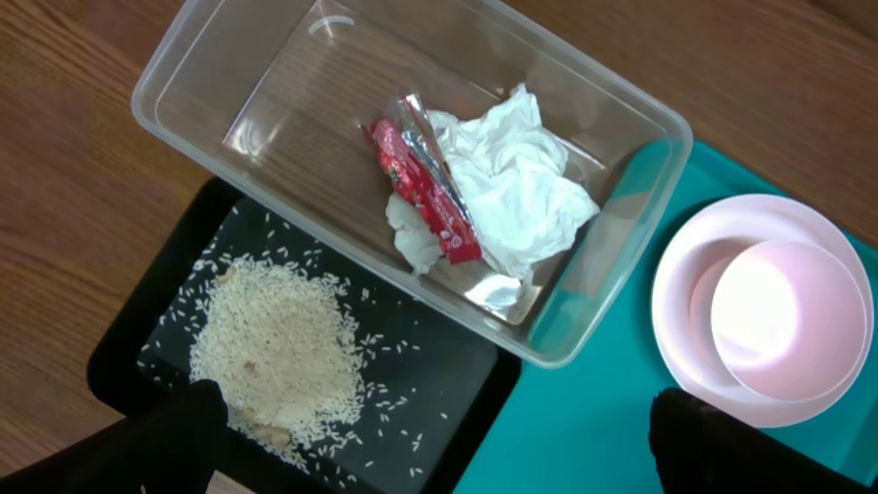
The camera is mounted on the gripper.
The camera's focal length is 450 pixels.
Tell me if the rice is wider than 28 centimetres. no
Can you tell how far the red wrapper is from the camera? approx. 32.3 centimetres
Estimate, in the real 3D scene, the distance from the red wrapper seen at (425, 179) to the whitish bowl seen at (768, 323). approx. 31.2 centimetres
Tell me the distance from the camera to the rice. approx. 35.3 centimetres
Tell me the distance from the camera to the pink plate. approx. 36.5 centimetres
